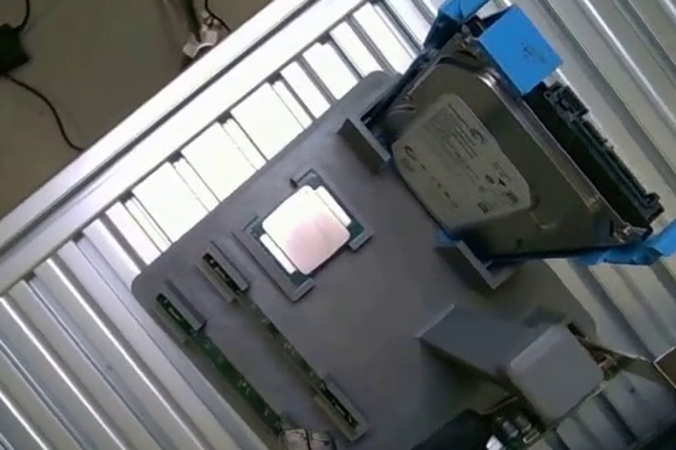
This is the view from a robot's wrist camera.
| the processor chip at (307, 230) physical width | 4.9 centimetres. |
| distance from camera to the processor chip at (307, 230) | 33.0 centimetres. |
